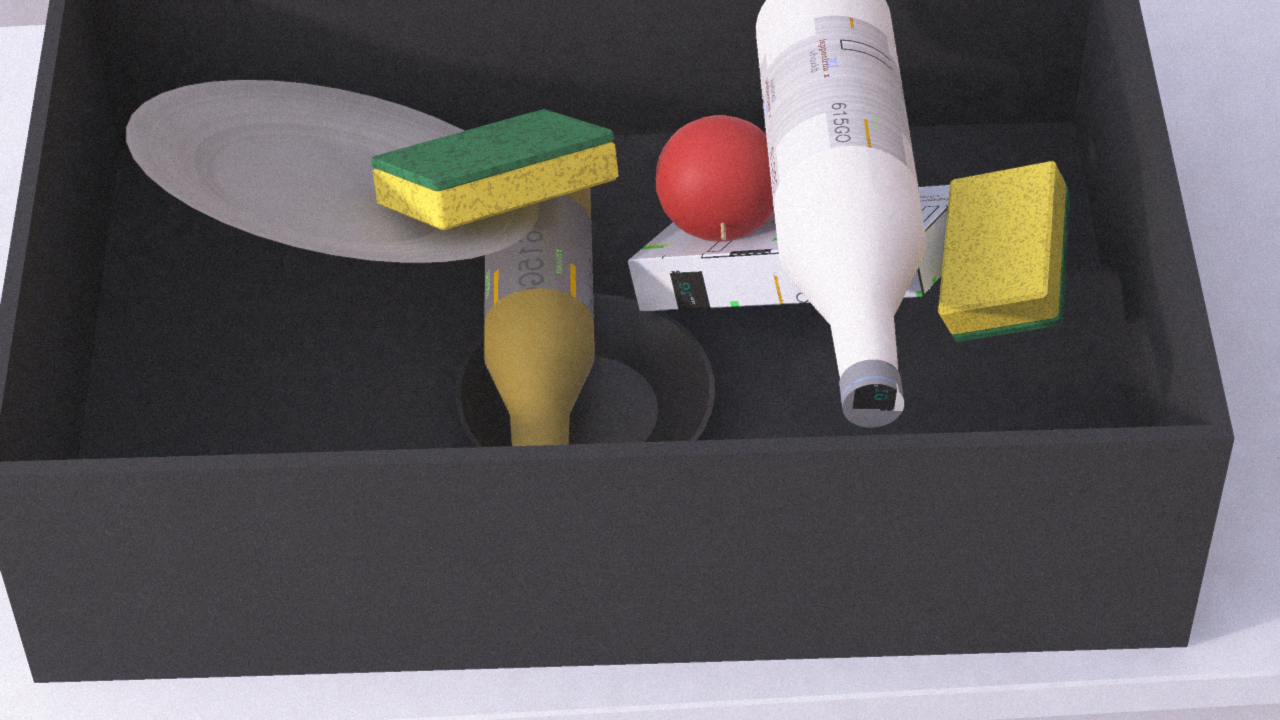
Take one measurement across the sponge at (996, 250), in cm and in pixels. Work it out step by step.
Actual size ≈ 6.5 cm
Edges: (944, 247), (1066, 255)
Apparent size = √((1066 − 944)² + (255 − 247)²) = 122 px
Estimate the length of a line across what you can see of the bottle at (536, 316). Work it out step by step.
Actual size ≈ 5.9 cm
Edges: (484, 318), (593, 315)
Apparent size = √((593 − 484)² + (318 − 315)²) = 109 px
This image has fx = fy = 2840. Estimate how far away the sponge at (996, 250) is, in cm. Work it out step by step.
Depth = focal length × actual size / apparent size = 2840 × 6.5 / 122 = 151.3 cm
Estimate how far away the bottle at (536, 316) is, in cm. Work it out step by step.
Depth = focal length × actual size / apparent size = 2840 × 5.9 / 109 = 153.7 cm
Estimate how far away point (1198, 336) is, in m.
1.397
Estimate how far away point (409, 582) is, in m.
1.420
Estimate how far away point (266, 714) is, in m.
1.461
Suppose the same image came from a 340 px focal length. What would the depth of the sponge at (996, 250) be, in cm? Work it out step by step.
Depth = focal length × actual size / apparent size = 340 × 6.5 / 122 = 18.1 cm
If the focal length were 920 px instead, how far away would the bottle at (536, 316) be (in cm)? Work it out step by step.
Depth = focal length × actual size / apparent size = 920 × 5.9 / 109 = 49.8 cm
